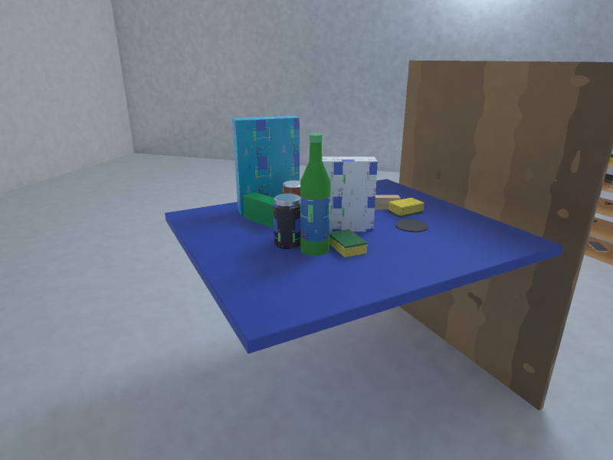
Query: Depth check: which is nearer the camera, the surface at (387, 203) or the box near (352, 192)? Reply in plain English.
Result: Comparing how far the surface at (387, 203) and the box near (352, 192) are from the camera, the nearer is the box near (352, 192).
Query: How much distance separates the camera from the jar near (286, 221)? Give it in m. Reply in plain English.
Result: The jar near (286, 221) lies at roughly 1.09 m from the camera.
Query: How far is the bottle near (315, 202) to the surface at (63, 297)? Give it in m. Reply in plain English.
Result: The direct distance between the bottle near (315, 202) and the surface at (63, 297) works out to 1.63 m.
Query: distance camera the sponge near (405, 207)
Give it in m. Reply in plain English.
Result: The z-distance from the camera to the sponge near (405, 207) is 1.35 m.
Query: How long would a straight line from the sponge near (405, 207) to the jar near (286, 221) be? Give it in m. Reply in plain English.
Result: In the real scene, the sponge near (405, 207) and the jar near (286, 221) are separated by 0.45 m, point to point.
Query: Depth ordering question: the surface at (285, 171) in front of the bottle near (315, 202) relative to the camera?
Result: no
Query: Kindly provide the distance between the box near (352, 192) and the surface at (301, 385). Give it in m. Reply in plain English.
Result: Going straight from the box near (352, 192) to the surface at (301, 385) covers 0.74 m.
Query: Between the surface at (332, 185) and the surface at (63, 297), which is at greater depth? Reply in plain English.
Result: Of the surface at (332, 185) and the surface at (63, 297), the more remote from the camera is the surface at (63, 297).
